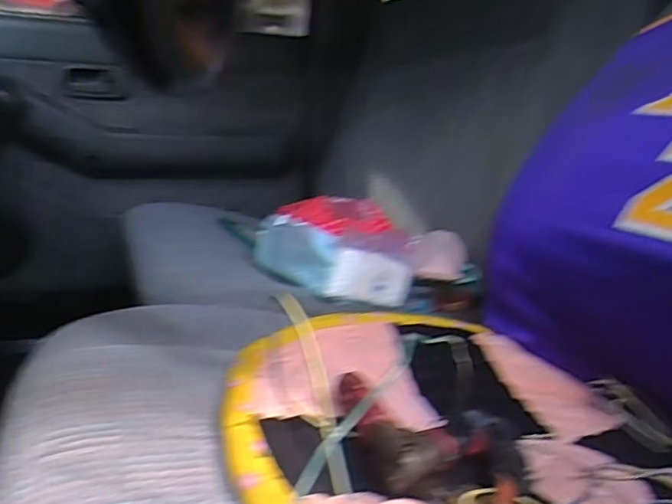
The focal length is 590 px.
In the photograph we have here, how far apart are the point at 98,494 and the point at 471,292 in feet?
2.09

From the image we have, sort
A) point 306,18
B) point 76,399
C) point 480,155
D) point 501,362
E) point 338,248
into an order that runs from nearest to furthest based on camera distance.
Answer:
point 76,399
point 501,362
point 338,248
point 480,155
point 306,18

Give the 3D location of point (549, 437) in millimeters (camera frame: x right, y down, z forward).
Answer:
(167, 145, 459)

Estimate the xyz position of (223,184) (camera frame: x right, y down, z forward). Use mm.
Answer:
(-259, -154, 1348)

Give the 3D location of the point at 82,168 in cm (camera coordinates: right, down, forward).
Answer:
(-52.9, -17.5, 122.4)

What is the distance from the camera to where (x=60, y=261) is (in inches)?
48.66

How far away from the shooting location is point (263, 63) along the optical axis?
1314 millimetres

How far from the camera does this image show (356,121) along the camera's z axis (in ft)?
4.05

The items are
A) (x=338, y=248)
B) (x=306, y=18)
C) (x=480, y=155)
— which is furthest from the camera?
(x=306, y=18)

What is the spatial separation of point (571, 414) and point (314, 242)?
0.31 metres

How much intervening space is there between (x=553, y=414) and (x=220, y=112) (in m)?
1.04

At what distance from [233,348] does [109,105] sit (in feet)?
3.13

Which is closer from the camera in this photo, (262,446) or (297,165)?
(262,446)

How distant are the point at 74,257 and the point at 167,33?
0.51m

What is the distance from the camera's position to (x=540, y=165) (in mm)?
601

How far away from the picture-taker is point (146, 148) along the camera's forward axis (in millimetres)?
1275

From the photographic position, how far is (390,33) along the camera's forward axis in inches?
47.99

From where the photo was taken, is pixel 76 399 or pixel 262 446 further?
pixel 76 399

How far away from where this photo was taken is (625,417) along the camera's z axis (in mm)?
468

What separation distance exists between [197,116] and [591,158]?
948mm

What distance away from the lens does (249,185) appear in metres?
1.36

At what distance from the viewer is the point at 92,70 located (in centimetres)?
118.0

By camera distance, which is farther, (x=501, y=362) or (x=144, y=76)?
(x=144, y=76)
